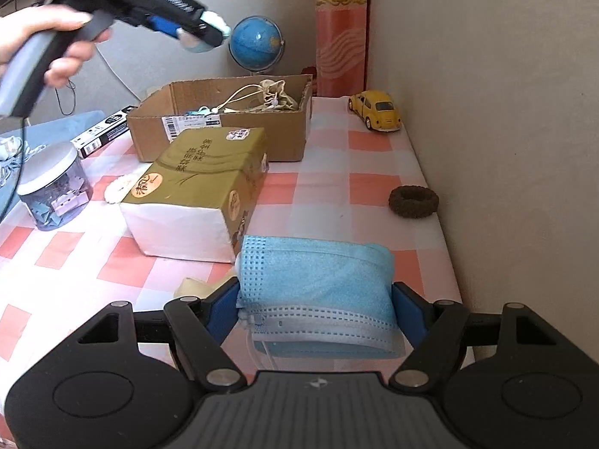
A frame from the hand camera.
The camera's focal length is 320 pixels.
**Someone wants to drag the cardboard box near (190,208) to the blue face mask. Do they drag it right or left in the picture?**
right

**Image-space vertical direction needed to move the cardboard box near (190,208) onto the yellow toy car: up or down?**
up

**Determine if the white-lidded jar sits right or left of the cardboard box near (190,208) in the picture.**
left

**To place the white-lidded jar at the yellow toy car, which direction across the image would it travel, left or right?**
right

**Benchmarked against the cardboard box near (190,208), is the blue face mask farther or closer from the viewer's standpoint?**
closer

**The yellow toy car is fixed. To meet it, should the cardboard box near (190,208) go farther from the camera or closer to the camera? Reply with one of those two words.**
farther

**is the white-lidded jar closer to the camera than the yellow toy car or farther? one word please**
closer

